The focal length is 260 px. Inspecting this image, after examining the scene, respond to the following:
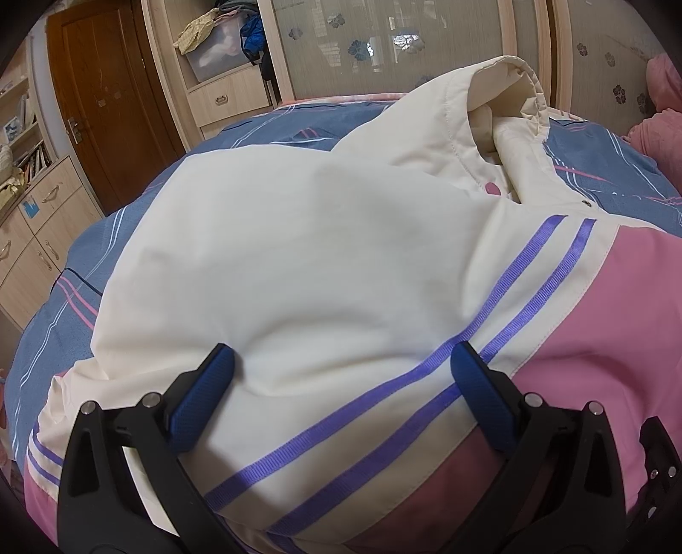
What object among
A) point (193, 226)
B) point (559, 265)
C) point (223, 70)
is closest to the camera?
point (559, 265)

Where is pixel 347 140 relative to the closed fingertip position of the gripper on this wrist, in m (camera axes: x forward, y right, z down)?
(0.084, 0.006, -0.152)

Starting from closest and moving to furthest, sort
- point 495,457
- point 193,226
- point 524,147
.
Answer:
1. point 495,457
2. point 193,226
3. point 524,147

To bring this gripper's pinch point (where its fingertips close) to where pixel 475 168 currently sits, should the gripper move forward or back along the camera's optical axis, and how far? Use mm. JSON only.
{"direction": "forward", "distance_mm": 48}

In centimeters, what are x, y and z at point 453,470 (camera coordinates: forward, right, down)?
(7.2, 4.3, 7.5)

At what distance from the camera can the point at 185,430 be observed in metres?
0.06

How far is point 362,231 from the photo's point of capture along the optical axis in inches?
4.51

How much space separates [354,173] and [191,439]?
5.11 inches

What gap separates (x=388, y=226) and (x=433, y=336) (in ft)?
0.18

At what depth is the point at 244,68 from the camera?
78.0 cm

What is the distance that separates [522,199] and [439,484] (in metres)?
0.20

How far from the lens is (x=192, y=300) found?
112 mm

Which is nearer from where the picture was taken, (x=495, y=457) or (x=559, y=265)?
(x=495, y=457)

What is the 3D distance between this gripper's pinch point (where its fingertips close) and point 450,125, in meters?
0.18

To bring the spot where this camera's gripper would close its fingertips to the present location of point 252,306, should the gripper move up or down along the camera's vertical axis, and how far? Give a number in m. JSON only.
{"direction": "up", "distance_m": 0.020}

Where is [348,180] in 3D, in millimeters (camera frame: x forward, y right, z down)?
(117, 4, -42)

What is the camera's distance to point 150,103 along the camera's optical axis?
4.316ft

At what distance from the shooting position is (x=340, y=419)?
0.09 meters

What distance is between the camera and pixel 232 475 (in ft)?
0.23

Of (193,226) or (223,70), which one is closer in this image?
(193,226)

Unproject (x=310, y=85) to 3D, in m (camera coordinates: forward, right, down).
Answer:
(0.772, -0.110, -0.676)

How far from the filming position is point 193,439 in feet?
0.22

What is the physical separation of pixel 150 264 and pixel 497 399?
16.8cm

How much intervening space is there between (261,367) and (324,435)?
4.1 centimetres

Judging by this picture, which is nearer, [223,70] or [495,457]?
[495,457]

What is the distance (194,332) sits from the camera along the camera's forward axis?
0.11m

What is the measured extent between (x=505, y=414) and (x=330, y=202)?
0.11 meters
